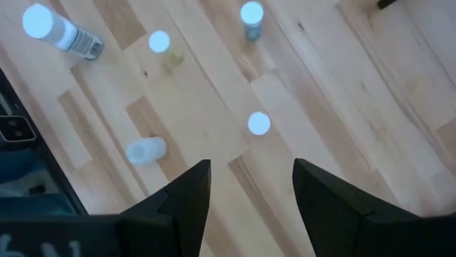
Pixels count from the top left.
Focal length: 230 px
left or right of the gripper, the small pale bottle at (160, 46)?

left

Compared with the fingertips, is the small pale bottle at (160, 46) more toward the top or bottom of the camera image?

top

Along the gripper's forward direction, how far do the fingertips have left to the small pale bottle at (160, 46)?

20.2cm

